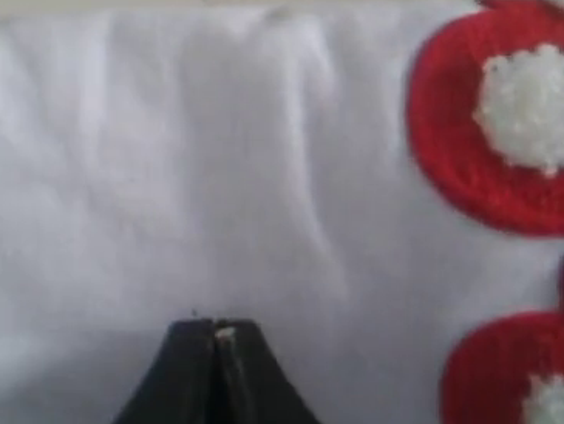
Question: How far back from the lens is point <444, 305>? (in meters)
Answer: It's 0.128 meters away.

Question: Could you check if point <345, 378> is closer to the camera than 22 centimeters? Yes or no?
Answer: yes

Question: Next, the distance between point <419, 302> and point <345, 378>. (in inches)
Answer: They're about 0.7 inches apart.

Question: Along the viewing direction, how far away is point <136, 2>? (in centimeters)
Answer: Its depth is about 14.0 centimeters.

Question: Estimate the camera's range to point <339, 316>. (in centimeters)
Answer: Point <339, 316> sits about 12.8 centimeters away.

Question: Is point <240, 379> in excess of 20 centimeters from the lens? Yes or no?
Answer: no

